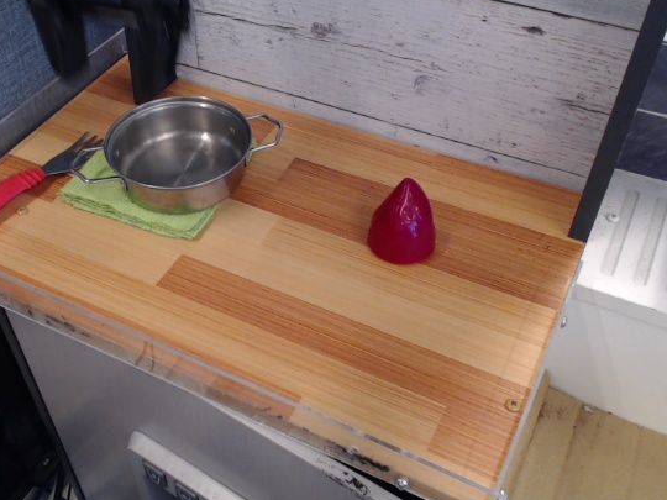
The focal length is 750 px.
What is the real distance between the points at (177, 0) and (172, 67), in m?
0.05
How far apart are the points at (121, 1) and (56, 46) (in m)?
0.05
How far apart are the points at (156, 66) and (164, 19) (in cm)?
2.7
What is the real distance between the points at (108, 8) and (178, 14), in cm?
4.1
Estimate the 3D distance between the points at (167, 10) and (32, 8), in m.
0.08
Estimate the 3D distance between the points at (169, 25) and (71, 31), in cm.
6.8
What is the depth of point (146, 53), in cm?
40.9
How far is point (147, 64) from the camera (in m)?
0.41
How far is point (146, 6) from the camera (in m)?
0.41
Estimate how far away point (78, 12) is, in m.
0.42
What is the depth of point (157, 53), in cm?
40.7
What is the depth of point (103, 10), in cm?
41.2
